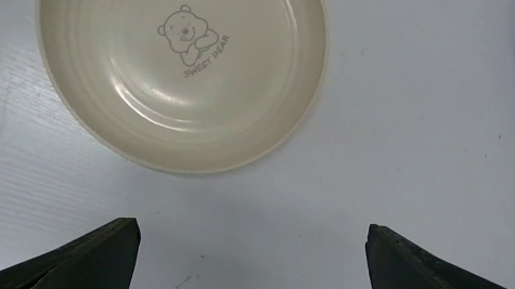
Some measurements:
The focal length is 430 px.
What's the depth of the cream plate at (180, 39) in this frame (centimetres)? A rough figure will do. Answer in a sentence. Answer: The depth of the cream plate at (180, 39) is 31 cm.
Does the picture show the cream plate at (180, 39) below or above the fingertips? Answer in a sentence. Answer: In the picture, the cream plate at (180, 39) is above the fingertips.
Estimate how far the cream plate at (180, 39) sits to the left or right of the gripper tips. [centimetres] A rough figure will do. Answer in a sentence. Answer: Measured left/right from the fingertips, the cream plate at (180, 39) sits 6 cm to the left.
